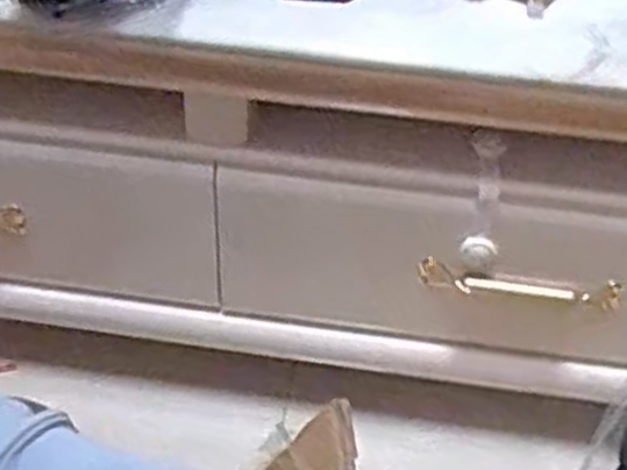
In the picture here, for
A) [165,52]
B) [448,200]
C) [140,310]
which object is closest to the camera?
[165,52]

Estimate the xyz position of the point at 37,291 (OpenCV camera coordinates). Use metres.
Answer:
(-0.315, 0.062, 1.038)

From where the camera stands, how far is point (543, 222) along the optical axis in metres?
0.86

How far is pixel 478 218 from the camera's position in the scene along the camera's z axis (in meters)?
0.86

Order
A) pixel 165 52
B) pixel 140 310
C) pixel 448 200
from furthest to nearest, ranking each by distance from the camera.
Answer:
1. pixel 140 310
2. pixel 448 200
3. pixel 165 52

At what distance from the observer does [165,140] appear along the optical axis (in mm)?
849

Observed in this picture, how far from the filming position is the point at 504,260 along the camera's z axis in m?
0.90

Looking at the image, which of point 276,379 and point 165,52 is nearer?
point 165,52

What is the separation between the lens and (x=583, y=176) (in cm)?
82.4

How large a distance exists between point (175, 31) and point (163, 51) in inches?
1.04

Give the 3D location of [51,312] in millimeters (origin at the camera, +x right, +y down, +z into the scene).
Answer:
(-300, 87, 1045)

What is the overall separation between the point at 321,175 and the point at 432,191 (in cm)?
10.6

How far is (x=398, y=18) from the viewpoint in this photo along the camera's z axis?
0.77m

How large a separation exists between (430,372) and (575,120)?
1.187 ft

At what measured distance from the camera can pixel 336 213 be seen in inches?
35.39

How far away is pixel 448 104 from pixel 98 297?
0.48m

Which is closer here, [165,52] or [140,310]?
[165,52]

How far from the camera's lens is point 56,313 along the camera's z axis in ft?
3.43

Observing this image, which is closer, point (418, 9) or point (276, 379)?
point (418, 9)

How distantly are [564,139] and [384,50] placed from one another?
182mm

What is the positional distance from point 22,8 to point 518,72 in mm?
418

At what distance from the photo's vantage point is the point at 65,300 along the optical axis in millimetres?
1037

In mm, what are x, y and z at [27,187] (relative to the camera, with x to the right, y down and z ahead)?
(-294, -50, 924)
